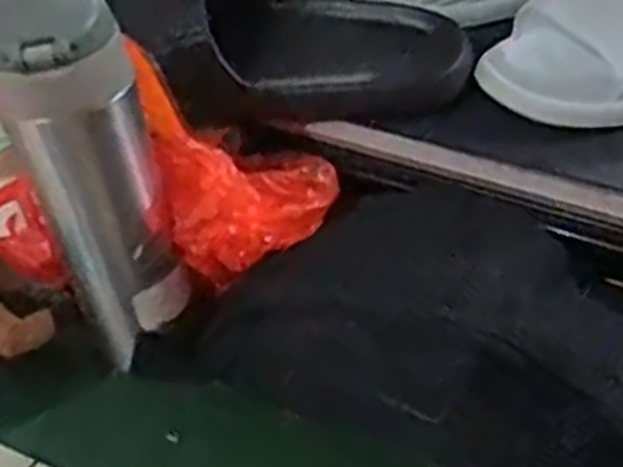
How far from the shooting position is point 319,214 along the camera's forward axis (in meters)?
0.522

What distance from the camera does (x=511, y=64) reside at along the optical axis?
577 mm

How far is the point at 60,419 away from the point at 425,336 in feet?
0.748

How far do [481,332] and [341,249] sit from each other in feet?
0.349

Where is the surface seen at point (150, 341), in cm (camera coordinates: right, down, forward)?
(-8.9, 6.2, 56.4)

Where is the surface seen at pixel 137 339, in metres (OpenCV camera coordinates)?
(-0.097, 0.061, 0.566)

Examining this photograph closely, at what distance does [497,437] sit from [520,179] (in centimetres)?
14.4

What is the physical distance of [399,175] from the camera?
22.23 inches

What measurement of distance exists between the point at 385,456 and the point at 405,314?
3.21 inches

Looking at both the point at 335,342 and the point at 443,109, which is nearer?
the point at 335,342

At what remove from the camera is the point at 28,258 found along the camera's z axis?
1.932ft

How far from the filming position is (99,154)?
503 millimetres

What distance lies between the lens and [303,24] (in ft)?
1.975

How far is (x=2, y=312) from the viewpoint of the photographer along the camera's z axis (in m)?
0.642

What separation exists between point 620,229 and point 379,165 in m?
0.158

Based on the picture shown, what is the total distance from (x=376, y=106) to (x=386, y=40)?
0.048 metres

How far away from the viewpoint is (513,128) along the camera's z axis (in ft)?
1.763

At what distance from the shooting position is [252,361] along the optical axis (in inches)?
20.42

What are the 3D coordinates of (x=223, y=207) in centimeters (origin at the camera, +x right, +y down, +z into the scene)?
(-4.4, -1.4, 50.2)

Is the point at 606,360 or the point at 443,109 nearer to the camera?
the point at 606,360
